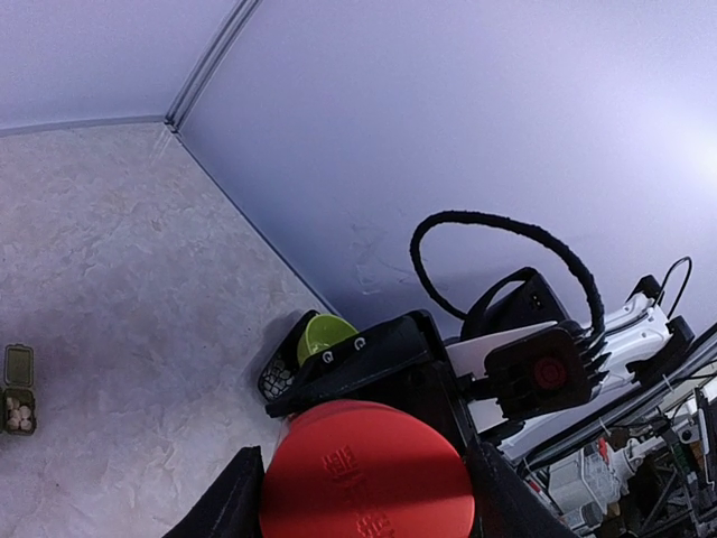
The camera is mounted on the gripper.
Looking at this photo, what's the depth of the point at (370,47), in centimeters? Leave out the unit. 58.1
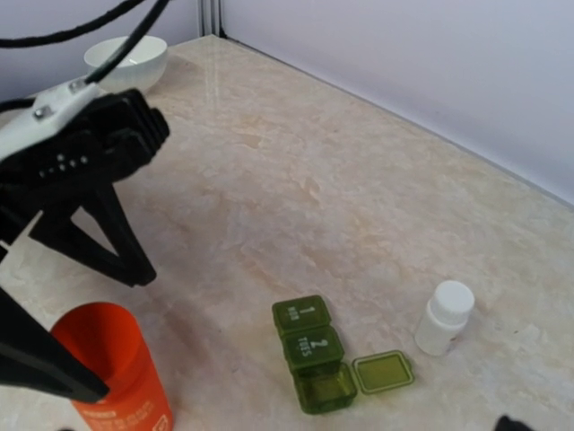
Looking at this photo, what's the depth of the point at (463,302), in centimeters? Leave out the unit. 30.8
